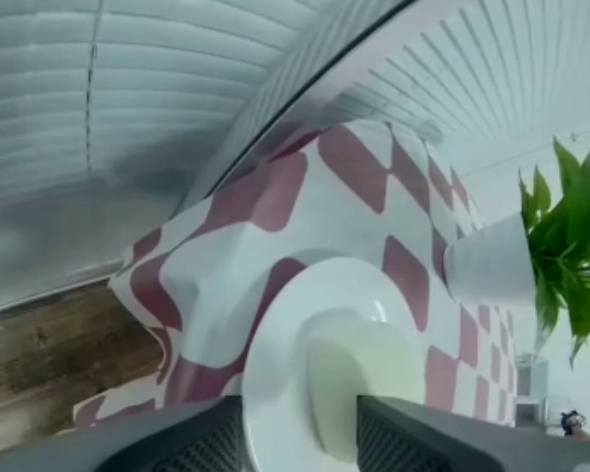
1. Say the depth of the plate at (280, 404). (in m) Reply in plain English. Write N/A for anything that's not in the picture.
Close to 0.107 m.
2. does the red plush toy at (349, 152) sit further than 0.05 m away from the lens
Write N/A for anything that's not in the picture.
N/A
3. What depth does the camera see point (437, 225) at (m)? Reply in plain English.
Approximately 0.290 m.
